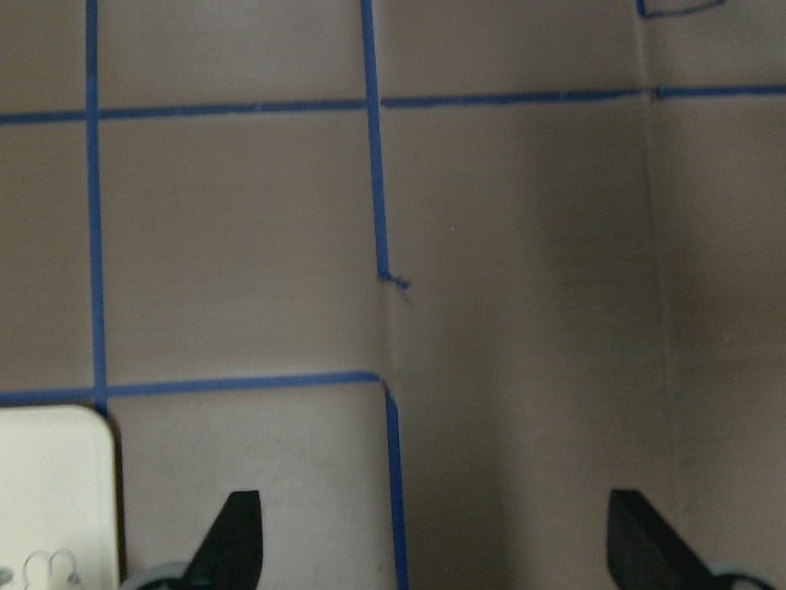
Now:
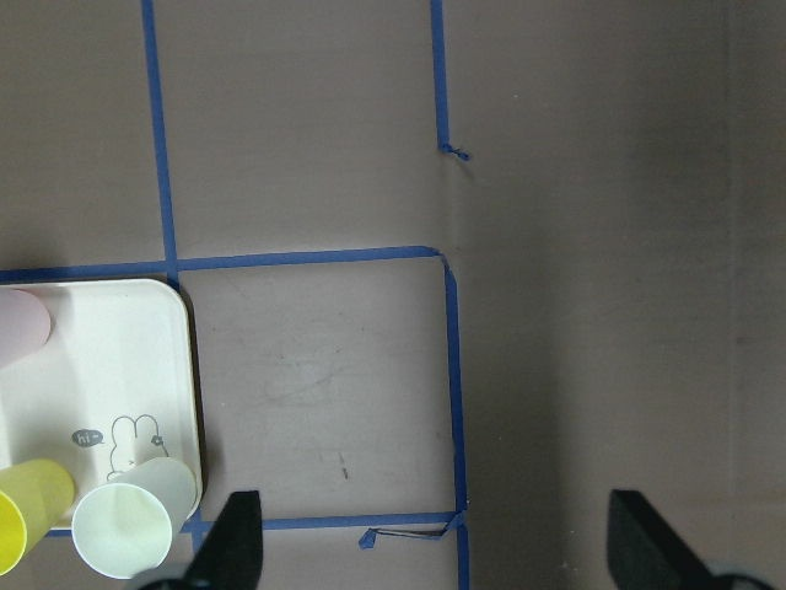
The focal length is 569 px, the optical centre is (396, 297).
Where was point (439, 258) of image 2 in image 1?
[379, 384]
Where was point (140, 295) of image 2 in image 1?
[64, 423]
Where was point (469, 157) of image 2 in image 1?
[409, 286]
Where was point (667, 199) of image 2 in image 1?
[602, 325]
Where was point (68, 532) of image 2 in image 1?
out of view
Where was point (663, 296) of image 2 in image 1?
[604, 422]
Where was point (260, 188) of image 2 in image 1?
[198, 312]
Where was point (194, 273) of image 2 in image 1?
[124, 400]
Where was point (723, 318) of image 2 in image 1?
[664, 444]
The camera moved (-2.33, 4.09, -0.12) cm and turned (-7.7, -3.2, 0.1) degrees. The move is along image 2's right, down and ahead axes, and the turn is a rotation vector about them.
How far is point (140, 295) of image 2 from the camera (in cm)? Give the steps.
Same point in image 1: (64, 423)
Lens distortion: small
Corrected for the turn = (64, 423) rotated by (7.7, 3.2, -0.1) degrees = (111, 343)
Parallax in y = 343 − 295 = 48 px
Pixels from centre = 343 − 297 = 46 px
Depth = (focal length × move down − pixels from centre × move ahead) ÷ parallax = (569 × 4.09 − 46 × (-0.12)) ÷ 48 = (2327.21 − (-5.52)) ÷ 48 = 2332.73 ÷ 48 = 48.6 cm
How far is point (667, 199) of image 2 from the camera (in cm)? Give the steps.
Same point in image 1: (602, 325)
Lens distortion: small
Corrected for the turn = (602, 325) rotated by (7.7, 3.2, -0.1) degrees = (639, 248)
Parallax in y = 248 − 199 = 49 px
Pixels from centre = 248 − 297 = -49 px
Depth = (focal length × move down − pixels from centre × move ahead) ÷ parallax = (569 × 4.09 − (-49) × (-0.12)) ÷ 49 = (2327.21 − 5.88) ÷ 49 = 2321.33 ÷ 49 = 47.4 cm
